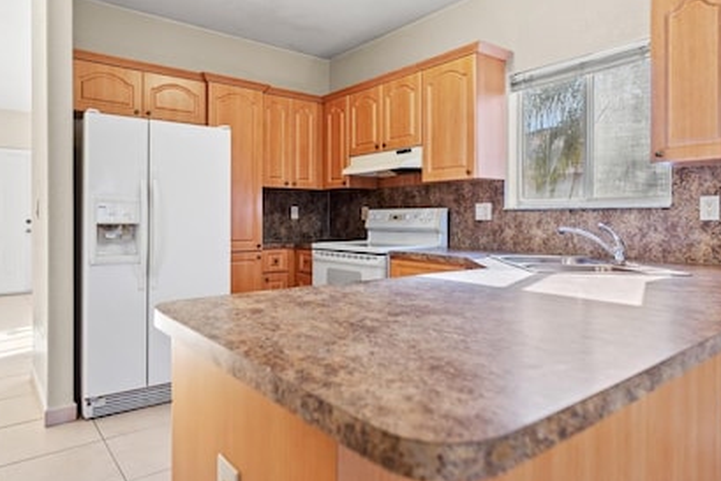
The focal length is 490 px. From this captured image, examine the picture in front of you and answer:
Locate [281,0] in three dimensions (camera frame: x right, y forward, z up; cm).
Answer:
(-57, 338, 171)

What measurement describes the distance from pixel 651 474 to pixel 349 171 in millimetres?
2992

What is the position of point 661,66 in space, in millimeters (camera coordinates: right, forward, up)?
(1315, 2263, 776)

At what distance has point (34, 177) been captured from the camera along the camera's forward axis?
9.98 feet

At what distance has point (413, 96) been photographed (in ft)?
11.5

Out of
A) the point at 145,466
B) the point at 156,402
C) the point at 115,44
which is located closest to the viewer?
the point at 145,466

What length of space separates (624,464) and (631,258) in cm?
178

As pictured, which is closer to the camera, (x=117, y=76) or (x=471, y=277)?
(x=471, y=277)

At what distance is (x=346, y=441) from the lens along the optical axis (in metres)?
0.51

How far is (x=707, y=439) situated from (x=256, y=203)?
3.02 meters

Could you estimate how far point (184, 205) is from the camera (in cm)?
293

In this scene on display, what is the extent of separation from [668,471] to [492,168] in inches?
84.7

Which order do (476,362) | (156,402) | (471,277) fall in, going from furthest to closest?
(156,402) → (471,277) → (476,362)

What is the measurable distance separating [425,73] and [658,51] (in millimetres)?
1471

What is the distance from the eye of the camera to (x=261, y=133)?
3.87 m

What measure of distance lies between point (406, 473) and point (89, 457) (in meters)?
2.31

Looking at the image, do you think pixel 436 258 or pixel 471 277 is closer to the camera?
pixel 471 277

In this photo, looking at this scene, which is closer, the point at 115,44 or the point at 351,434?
the point at 351,434

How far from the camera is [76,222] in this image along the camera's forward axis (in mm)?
2675

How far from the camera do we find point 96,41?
3.28 metres

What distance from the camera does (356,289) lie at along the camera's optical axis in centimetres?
135

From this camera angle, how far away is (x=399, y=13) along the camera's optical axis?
3.68 m

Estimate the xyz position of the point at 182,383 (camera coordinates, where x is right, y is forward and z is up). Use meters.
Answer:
(-0.38, 1.04, -0.30)
